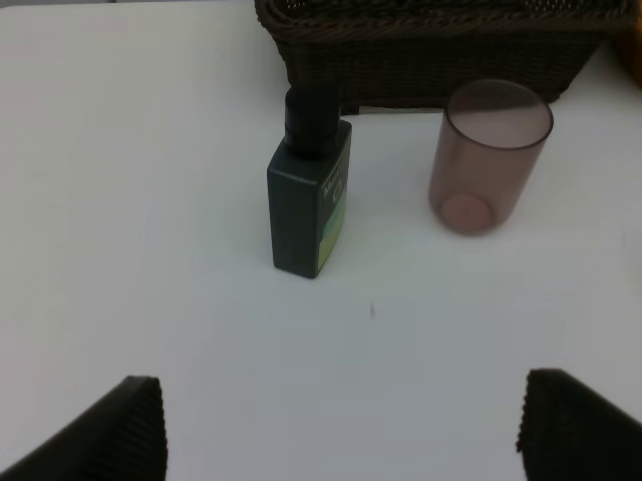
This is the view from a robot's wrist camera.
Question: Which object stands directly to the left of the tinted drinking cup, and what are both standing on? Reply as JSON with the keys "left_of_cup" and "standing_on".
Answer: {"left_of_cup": "bottle", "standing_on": "white surface"}

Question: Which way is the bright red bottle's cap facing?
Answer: The bottle isn't bright red but dark, nearly black, and its cap faces up, toward the basket.

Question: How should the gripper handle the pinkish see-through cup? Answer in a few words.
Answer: Gently, by its sides, without squeezing hard.

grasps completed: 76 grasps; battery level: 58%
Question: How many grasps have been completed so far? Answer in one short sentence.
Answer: So far, 76 grasps have been completed.

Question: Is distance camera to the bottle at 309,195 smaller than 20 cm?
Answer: No

